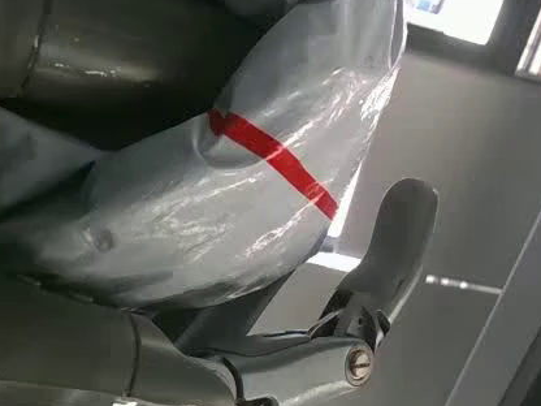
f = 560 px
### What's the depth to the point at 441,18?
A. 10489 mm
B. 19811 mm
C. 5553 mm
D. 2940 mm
D

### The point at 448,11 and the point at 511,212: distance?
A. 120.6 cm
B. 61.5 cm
A

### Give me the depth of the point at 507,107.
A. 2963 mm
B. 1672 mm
A

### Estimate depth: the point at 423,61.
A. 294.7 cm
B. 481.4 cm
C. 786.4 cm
A

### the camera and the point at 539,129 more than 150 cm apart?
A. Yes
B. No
A

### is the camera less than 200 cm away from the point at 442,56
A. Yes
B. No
B

